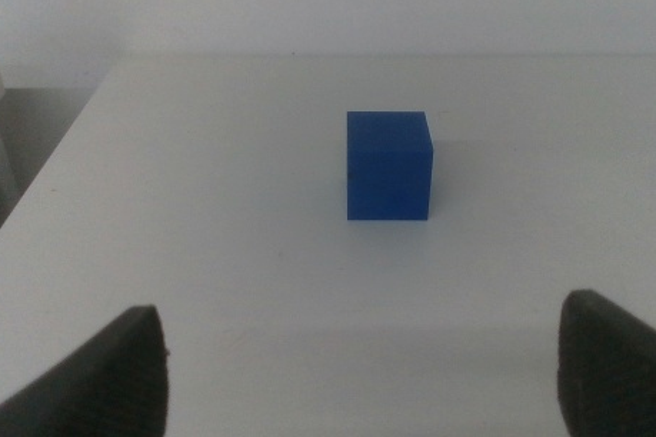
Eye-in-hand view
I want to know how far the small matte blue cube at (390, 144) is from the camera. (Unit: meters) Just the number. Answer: 0.373
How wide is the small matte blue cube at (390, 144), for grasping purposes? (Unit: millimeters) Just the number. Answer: 48
